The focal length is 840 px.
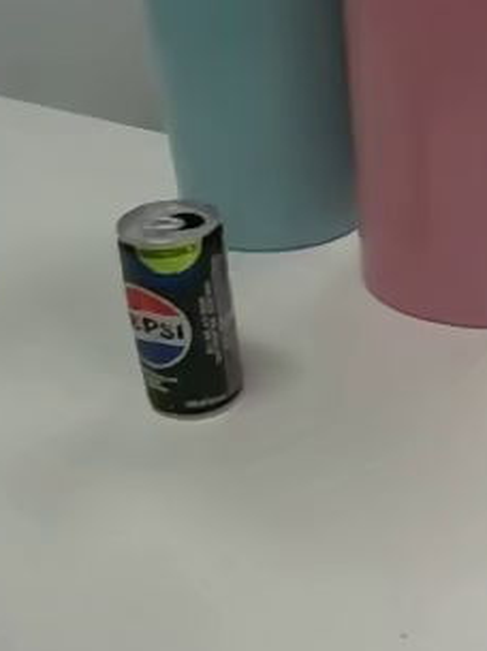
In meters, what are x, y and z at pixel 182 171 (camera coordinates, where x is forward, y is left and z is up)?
(0.607, 0.044, 0.112)

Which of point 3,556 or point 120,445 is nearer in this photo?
point 3,556

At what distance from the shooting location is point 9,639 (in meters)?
0.33

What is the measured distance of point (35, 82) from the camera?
5.633 ft

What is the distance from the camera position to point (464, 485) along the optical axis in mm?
379

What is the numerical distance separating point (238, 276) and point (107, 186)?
0.736ft

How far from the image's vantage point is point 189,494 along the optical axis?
39.4 cm

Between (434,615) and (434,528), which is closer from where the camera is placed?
(434,615)

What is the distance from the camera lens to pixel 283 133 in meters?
0.55

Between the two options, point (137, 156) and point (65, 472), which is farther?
point (137, 156)

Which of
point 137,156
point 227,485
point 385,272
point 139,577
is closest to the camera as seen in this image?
point 139,577

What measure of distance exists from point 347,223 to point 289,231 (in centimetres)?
4.7

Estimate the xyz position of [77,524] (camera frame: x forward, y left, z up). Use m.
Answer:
(0.384, 0.074, -0.089)

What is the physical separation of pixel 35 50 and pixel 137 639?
5.169ft

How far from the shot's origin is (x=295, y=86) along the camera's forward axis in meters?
0.54

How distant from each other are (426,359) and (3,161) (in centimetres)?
52.8

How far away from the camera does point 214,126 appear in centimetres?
55.9

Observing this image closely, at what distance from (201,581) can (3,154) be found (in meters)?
0.61

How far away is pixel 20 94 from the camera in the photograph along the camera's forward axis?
1.70 metres

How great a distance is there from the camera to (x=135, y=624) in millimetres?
334

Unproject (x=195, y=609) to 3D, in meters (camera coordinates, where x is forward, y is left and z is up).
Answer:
(0.337, 0.019, -0.111)

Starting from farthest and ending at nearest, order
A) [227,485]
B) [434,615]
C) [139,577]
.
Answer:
[227,485] > [139,577] > [434,615]
